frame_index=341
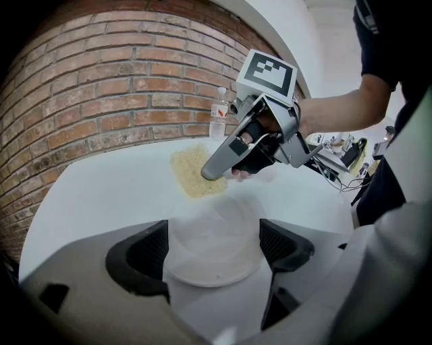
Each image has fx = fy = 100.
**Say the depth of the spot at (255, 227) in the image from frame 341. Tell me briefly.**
Somewhere near 11.9 centimeters.

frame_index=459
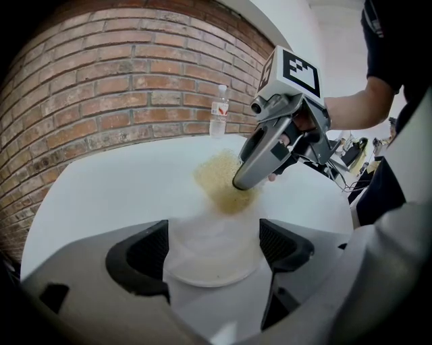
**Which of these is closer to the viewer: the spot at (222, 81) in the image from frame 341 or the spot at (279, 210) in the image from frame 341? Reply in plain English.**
Looks like the spot at (279, 210) in the image from frame 341.

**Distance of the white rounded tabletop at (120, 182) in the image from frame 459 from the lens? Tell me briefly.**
Approximately 15.6 centimeters.

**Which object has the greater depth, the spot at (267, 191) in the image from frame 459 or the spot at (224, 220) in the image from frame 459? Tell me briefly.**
Probably the spot at (267, 191) in the image from frame 459.

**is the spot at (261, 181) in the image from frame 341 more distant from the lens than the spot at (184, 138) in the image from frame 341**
no

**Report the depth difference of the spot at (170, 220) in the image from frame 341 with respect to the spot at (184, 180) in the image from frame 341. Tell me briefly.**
About -3.7 centimeters.

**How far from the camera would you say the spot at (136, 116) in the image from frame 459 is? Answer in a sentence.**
It's 27.4 centimeters away.

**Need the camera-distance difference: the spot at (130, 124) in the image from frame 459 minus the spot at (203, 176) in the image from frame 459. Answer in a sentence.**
That's about 14.7 centimeters.

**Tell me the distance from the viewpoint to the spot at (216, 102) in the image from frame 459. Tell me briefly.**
Somewhere near 36.9 centimeters.

